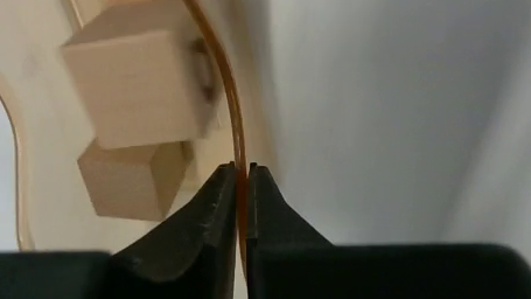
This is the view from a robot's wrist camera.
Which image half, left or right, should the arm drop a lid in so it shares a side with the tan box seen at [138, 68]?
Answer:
left
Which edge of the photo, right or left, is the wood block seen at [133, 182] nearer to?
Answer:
left
